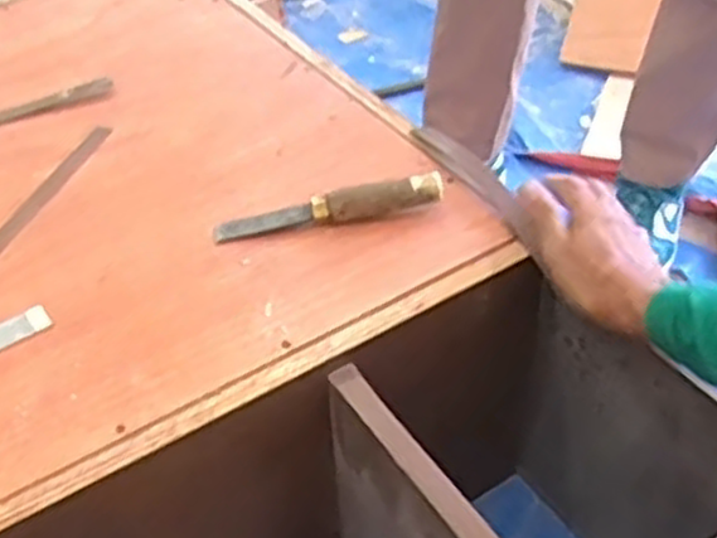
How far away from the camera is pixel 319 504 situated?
0.86 m

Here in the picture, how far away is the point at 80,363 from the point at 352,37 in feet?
3.85

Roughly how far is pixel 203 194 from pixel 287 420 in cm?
22.6

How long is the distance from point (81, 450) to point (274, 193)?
315 mm

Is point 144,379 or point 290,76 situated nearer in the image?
point 144,379

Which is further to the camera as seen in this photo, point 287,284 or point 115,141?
point 115,141

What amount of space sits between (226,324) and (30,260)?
19.9cm

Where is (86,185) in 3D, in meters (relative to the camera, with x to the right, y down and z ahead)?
(-0.259, -0.079, 0.841)

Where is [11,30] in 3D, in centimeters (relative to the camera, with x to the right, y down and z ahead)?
(-42.3, -29.0, 107.5)

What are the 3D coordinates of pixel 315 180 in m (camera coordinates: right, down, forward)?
(-0.041, -0.084, 0.856)

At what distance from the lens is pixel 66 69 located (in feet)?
3.31

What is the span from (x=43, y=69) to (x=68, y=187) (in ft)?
0.80

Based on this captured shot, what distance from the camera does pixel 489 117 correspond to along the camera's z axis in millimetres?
1240

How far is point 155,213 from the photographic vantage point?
81.8cm

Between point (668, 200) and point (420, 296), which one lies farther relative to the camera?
point (668, 200)

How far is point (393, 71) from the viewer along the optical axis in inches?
64.23

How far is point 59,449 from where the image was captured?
0.64 m

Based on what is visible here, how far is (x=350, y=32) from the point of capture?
173.8cm

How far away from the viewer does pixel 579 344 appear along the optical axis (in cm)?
78.5

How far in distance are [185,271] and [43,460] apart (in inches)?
8.04

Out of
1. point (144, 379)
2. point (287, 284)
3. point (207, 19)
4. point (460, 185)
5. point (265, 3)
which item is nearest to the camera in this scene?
point (144, 379)

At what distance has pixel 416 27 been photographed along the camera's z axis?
1.74m

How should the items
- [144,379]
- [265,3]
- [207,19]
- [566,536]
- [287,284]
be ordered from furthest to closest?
[265,3] → [207,19] → [566,536] → [287,284] → [144,379]
